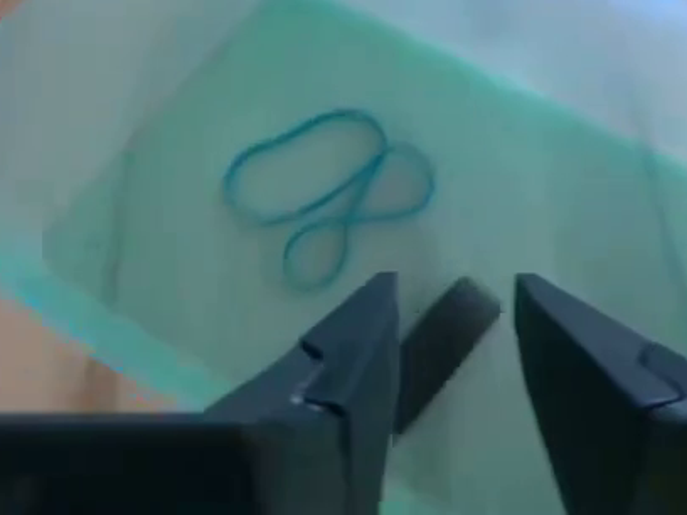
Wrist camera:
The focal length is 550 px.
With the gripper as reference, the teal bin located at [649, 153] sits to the right.
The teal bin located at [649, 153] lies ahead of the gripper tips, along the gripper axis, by 13.2 centimeters.
